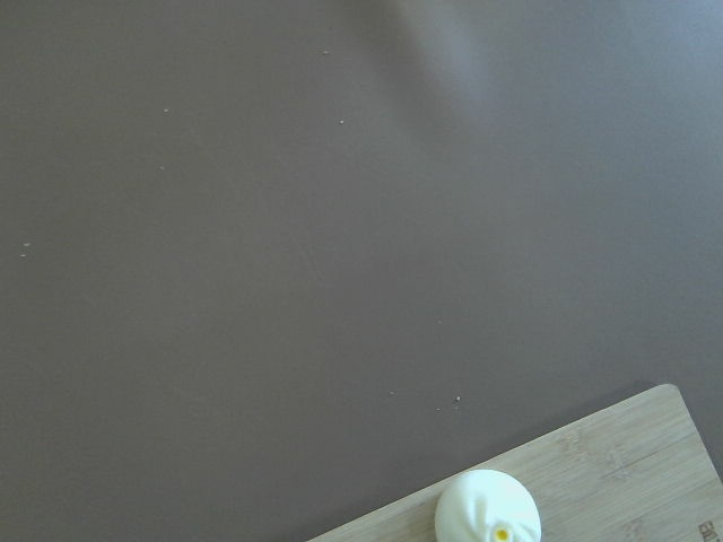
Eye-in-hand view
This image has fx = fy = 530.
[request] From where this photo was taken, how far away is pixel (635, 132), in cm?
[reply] 41.5
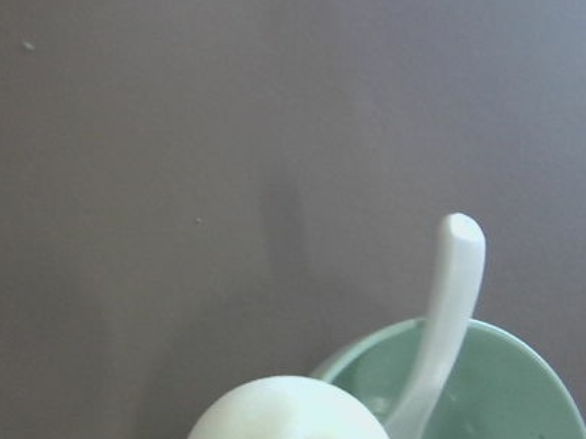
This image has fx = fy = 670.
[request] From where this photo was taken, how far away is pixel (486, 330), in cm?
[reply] 26.5
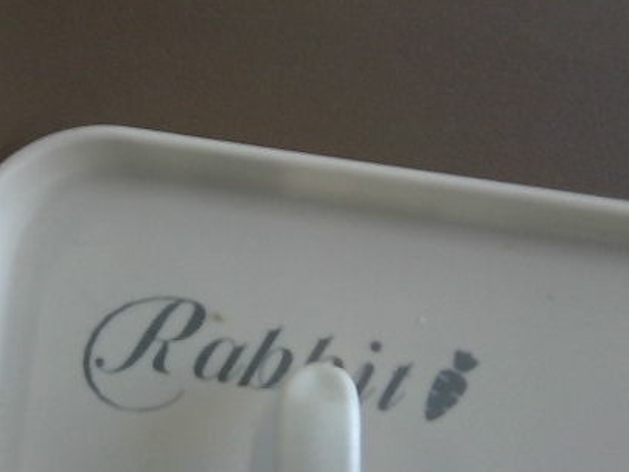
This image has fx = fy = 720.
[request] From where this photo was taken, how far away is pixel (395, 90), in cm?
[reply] 16.2
